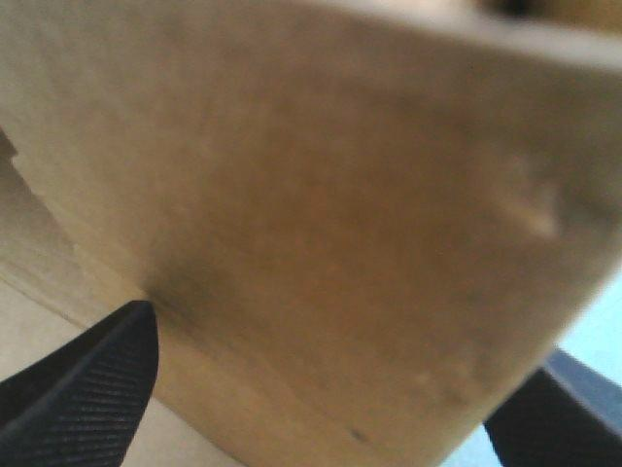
How far off is point 23,433 from whoever took this picture? -> About 6.8 cm.
How far off is point 585,420 from whoever took this picture? -> About 7.6 cm.
How far off is point 102,327 from whoever took this picture? -> About 10.2 cm.
How far off is point 530,383 from whoever took this picture? -> About 9.4 cm.
